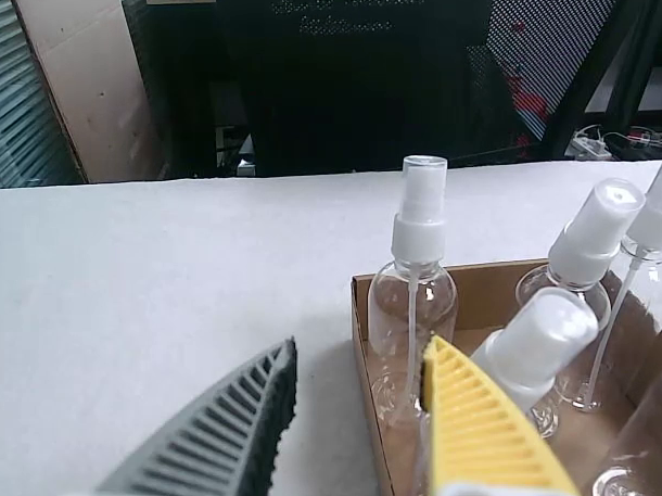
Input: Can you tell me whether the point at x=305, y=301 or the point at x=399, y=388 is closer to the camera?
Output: The point at x=399, y=388
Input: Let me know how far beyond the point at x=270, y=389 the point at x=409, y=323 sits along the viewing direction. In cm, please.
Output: 13.0 cm
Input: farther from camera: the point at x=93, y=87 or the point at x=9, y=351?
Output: The point at x=93, y=87
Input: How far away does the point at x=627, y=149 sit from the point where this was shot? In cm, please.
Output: 167.7 cm
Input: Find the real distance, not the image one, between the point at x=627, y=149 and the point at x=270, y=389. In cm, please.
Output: 191.8 cm
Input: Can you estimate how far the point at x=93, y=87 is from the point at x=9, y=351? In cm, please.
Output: 102.1 cm
